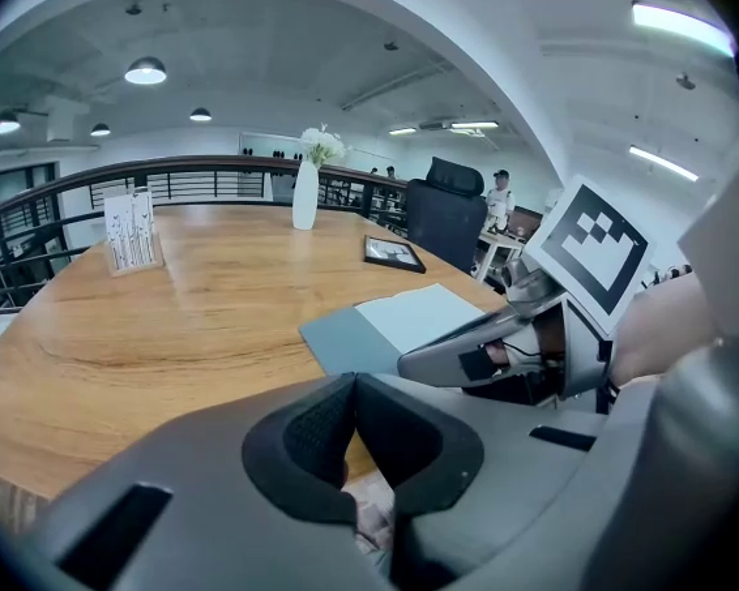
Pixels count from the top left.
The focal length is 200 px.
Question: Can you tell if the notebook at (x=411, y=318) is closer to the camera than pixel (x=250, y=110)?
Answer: yep

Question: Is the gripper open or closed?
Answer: The gripper's tips are touching, so it is closed.

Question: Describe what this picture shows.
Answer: A grey gripper is held over a wooden table with a vase of flowers, a folder or open book, a framed item and a small upright picture on it, in a large room with a railing, an office chair and a person in the background.

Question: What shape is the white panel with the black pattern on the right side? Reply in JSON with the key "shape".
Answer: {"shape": "square"}

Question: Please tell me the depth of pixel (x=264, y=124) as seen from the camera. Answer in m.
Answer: Maybe 3.960 m.

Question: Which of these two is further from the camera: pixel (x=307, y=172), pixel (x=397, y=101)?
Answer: The more distant is pixel (x=397, y=101).

